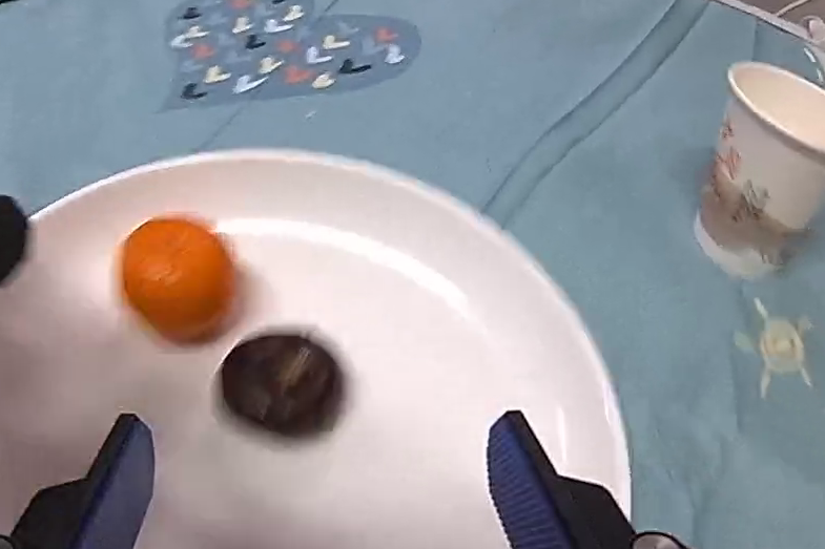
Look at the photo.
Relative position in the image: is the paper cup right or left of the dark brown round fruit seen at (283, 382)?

Right.

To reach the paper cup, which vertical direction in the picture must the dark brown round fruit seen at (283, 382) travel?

Up.

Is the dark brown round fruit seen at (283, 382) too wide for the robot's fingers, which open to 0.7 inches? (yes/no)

Yes.

